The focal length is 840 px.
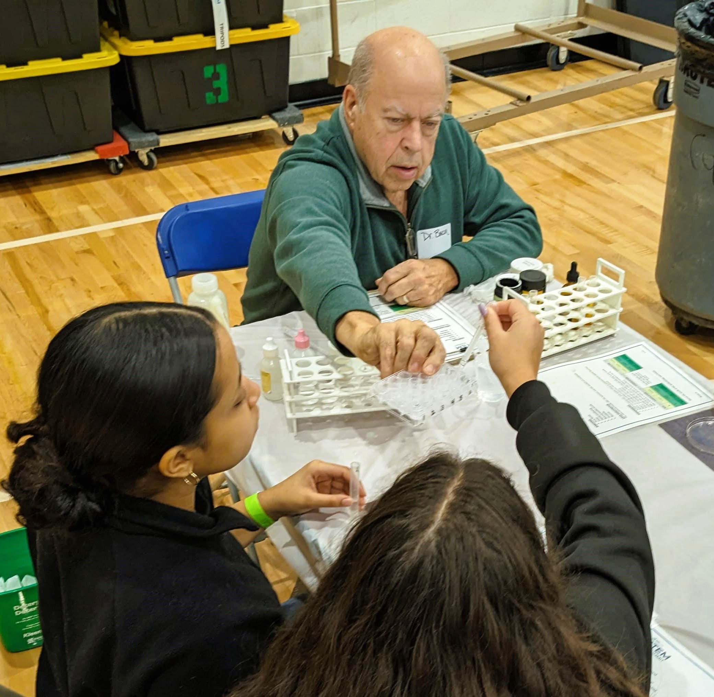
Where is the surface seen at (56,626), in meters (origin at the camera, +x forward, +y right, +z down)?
(1.12, -0.40, 0.37)

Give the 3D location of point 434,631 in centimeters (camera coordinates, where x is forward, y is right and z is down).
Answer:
(67, 6, 23)

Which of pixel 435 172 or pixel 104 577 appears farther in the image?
pixel 435 172

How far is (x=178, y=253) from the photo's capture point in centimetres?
198

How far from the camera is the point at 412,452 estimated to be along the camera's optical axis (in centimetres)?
134

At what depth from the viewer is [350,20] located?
471 cm

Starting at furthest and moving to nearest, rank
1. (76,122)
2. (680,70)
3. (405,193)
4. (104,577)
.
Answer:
(76,122)
(680,70)
(405,193)
(104,577)

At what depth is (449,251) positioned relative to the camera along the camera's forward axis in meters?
1.80

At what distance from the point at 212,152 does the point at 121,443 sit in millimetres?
3585

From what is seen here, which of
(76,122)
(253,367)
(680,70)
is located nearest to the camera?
(253,367)

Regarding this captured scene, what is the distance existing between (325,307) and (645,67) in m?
3.61

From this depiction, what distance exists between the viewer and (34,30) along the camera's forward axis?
3676 mm

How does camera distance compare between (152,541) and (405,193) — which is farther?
(405,193)

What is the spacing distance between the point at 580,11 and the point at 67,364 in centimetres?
476

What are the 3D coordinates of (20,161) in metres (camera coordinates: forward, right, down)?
(3.99, -1.60, -0.89)

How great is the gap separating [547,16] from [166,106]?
253 centimetres

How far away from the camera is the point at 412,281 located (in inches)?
67.4

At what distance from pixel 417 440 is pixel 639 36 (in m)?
3.99

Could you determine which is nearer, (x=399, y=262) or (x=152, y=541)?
(x=152, y=541)

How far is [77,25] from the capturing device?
3748 millimetres

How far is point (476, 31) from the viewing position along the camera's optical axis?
5082mm

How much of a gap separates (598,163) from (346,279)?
299cm

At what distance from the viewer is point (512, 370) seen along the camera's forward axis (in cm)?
123
